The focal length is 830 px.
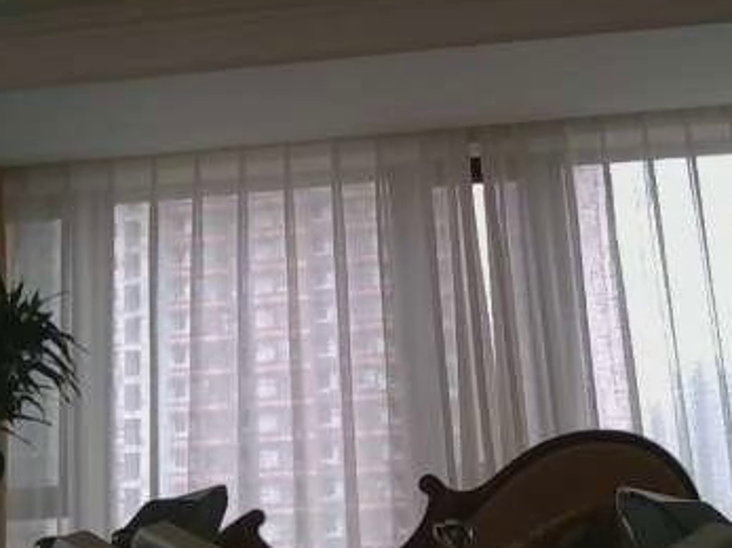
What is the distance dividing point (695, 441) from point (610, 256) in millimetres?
765

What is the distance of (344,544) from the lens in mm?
2991

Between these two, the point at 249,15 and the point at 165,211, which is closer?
the point at 249,15

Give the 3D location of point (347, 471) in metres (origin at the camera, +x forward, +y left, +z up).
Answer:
(3.088, 0.070, -0.745)

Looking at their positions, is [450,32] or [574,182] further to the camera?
[574,182]

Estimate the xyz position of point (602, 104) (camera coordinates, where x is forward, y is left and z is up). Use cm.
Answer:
(303.8, -86.8, 62.2)

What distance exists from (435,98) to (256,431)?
140.8 centimetres

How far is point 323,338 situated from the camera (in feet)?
10.544

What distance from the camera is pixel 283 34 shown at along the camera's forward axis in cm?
255.8

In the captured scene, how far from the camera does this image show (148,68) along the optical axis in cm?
258.9

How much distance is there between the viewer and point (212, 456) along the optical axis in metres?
3.154

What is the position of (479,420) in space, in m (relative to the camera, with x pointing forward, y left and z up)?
(3.088, -0.431, -0.555)

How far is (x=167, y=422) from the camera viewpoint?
3201 mm

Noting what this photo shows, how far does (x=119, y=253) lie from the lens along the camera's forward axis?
3.391 meters

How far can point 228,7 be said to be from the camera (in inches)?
101.32

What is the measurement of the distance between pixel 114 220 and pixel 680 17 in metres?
2.254

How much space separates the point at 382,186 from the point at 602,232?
0.883 metres

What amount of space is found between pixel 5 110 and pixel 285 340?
1.275 meters

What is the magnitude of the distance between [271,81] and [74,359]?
144.6cm

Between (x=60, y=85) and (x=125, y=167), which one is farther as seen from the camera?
(x=125, y=167)

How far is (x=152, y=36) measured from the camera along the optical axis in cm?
260.2
